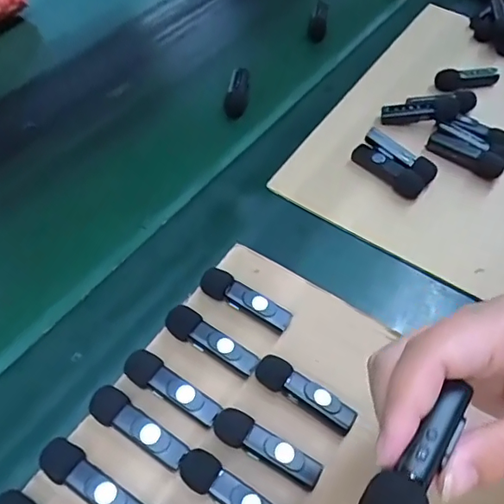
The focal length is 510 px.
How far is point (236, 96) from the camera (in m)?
0.484
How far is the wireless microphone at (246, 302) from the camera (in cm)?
34.3
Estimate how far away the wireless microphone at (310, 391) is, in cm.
30.8
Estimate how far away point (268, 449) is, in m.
0.281
